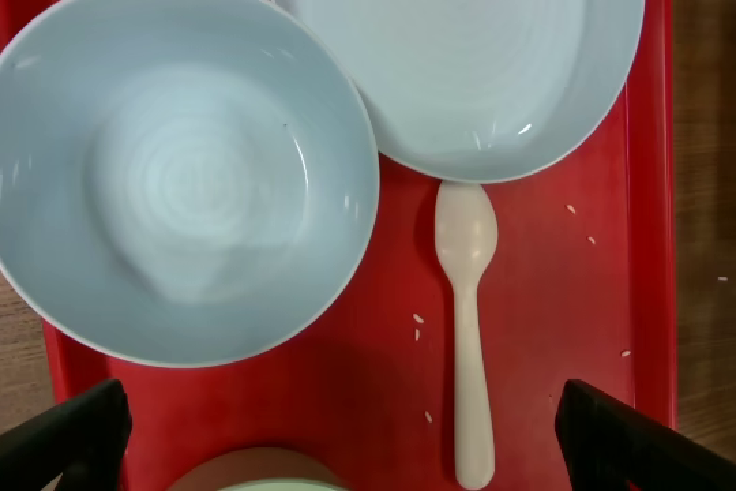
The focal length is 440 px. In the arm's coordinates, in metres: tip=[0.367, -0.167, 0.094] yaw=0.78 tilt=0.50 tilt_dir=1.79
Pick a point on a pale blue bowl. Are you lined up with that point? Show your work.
Pale blue bowl: pixel (169, 177)
Spot straight below the gripper: (299, 342)
Offset right in the picture ≈ -0.045 m
Offset up in the picture ≈ 0.057 m
Picture right, in the arm's axes = (cos(yaw), sin(yaw)) = (cos(0.78), sin(0.78)) = (0.711, 0.703)
Picture up, in the arm's axes = (-sin(yaw), cos(yaw)) = (-0.703, 0.711)
Move = offset right * picture right + offset up * picture up = -0.045 * (0.711, 0.703) + 0.057 * (-0.703, 0.711) = (-0.072, 0.009) m
Target = tip + move = (0.367, -0.167) + (-0.072, 0.009) = (0.295, -0.158) m
Length of the move = sqrt((-0.072)^2 + 0.009^2) = 0.073 m
Lined up (within 0.02 m)? 0.073 >= 0.02, so no
